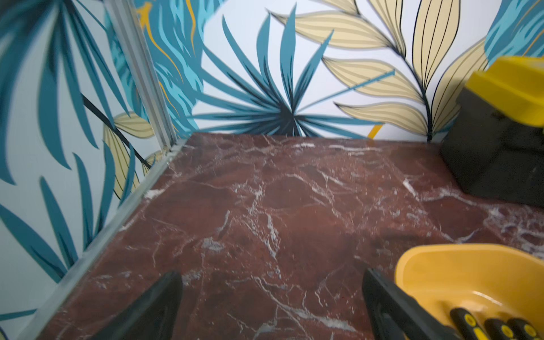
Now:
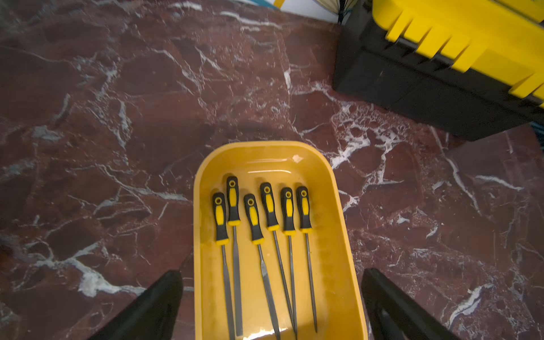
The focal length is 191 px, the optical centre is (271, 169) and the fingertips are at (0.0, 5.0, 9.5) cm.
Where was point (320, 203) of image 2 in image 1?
out of view
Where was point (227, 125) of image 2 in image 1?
[369, 234]
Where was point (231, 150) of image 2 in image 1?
[418, 256]
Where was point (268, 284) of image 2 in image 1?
out of view
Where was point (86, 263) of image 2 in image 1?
out of view
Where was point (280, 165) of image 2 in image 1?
[467, 283]
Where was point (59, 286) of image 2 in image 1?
out of view
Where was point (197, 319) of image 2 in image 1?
out of view
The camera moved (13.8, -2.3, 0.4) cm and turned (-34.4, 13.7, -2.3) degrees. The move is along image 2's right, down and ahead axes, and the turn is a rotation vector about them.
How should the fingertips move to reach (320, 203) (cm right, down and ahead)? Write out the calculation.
In image 1: out of view, so can't triangulate
Depth by eye ≈ 26.0 cm
Right of the camera ≈ 6.6 cm
Down from the camera ≈ 4.4 cm
Offset = (right, down, depth) − fingertips = (6.6, 4.4, 26.0) − (0.0, 5.0, 9.5) = (6.6, -0.6, 16.5) cm
Would closing now pinch that exact spot? no
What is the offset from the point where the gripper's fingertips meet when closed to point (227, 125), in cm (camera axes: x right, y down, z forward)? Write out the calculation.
In image 1: (369, 234)
Lens distortion: small
Corrected for the turn = (369, 234) rotated by (34.4, -13.7, 2.3) degrees = (314, 117)
Disparity in x = 314 − 227 = 87 px
Pixels from centre = 314 − 271 = 43 px
Depth = (focal length × move right − pixels from centre × move ahead) / disparity = (191 × 13.8 − 43 × 0.4) / 87 = (2635.8 − 17.2) / 87 = 2618.6 / 87 = 30.1 cm
Right of the camera ≈ -6.9 cm
Down from the camera ≈ -6.5 cm
Offset = (right, down, depth) − fingertips = (-6.9, -6.5, 30.1) − (0.0, 5.0, 9.5) = (-6.9, -11.5, 20.6) cm
Would closing now pinch that exact spot? no
